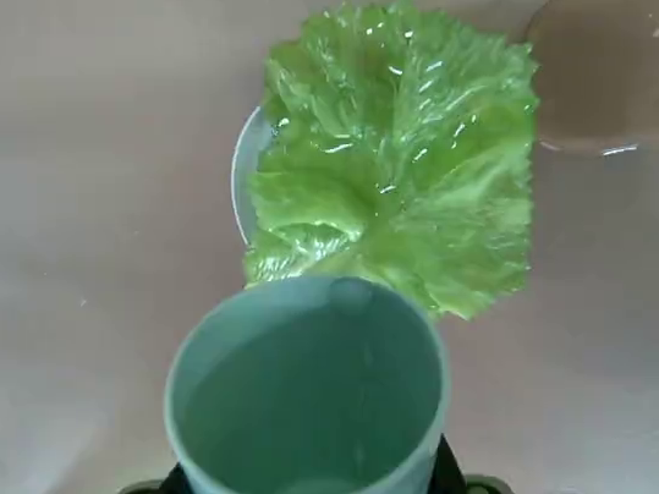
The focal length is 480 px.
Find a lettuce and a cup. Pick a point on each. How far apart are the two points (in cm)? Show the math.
Lettuce: at (391, 179), depth ≈ 18.7 cm
Cup: at (307, 390), depth ≈ 15.9 cm
Difference in the image plane ≈ 8.2 cm
Depth difference = 18.7 - 15.9 = 2.8 cm
Distance = √(difference in the image plane² + depth difference²) = √(8.2² + 2.8²) = 8.7 cm
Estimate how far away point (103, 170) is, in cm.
33.0
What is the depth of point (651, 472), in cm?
25.9
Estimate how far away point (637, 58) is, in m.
0.18
